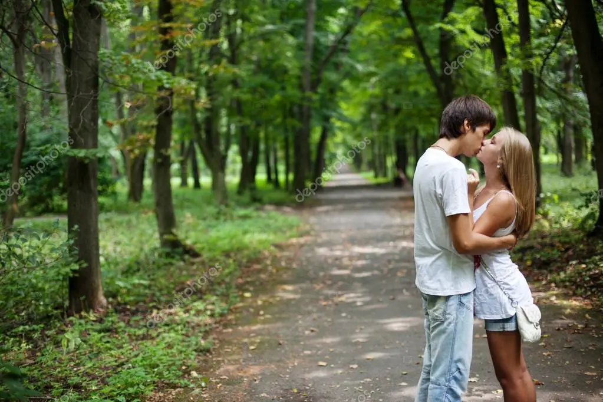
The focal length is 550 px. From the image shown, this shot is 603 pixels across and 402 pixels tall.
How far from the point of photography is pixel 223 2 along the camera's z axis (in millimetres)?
16750

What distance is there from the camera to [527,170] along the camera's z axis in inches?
125

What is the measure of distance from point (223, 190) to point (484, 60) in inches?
395

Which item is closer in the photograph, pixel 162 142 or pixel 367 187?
pixel 162 142

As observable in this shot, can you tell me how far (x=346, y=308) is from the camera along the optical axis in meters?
8.06

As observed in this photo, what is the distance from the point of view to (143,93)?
7047 mm

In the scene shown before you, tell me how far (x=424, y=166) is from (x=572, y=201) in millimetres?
11005

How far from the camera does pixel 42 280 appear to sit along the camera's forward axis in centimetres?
671

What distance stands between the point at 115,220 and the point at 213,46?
641 centimetres

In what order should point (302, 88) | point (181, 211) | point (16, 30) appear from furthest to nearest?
point (302, 88)
point (181, 211)
point (16, 30)

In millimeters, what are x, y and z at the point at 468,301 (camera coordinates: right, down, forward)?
(916, 552, 3037)

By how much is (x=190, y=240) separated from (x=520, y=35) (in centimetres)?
861

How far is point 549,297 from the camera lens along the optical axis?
7453mm

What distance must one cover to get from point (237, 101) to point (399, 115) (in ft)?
29.9

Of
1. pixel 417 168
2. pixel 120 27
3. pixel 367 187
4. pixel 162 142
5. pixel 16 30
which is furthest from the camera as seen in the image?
pixel 367 187

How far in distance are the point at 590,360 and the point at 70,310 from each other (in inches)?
238

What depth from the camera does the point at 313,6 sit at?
25062 mm

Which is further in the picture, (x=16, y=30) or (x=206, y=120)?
(x=206, y=120)

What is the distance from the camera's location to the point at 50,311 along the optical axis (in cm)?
684

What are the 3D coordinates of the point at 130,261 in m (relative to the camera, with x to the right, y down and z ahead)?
(-3.17, 1.12, 10.26)

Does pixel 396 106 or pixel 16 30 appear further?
pixel 396 106

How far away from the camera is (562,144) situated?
24328mm

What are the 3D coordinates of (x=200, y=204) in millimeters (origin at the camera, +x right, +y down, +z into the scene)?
(-4131, 156, 22547)
